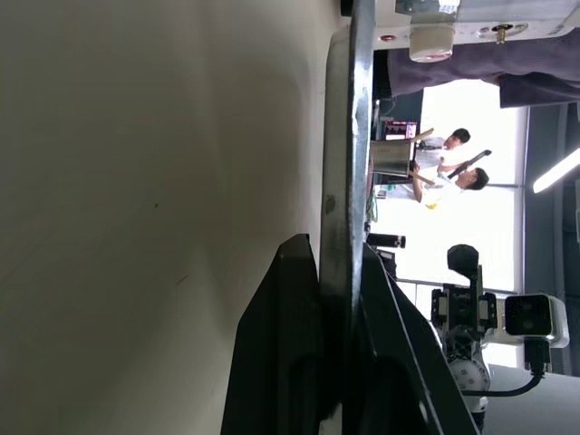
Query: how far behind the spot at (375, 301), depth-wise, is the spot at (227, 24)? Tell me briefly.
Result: By about 47 mm.
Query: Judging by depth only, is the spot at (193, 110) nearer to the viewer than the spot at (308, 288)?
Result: no
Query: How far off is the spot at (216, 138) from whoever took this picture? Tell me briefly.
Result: Roughly 111 mm.
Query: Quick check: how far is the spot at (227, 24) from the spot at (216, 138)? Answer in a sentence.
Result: It's about 37 mm.
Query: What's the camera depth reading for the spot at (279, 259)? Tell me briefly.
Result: Approximately 78 mm.
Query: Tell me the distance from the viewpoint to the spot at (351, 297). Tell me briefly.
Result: Maybe 62 mm.
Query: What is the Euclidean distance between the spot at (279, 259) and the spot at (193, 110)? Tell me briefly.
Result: Roughly 52 mm in a straight line.
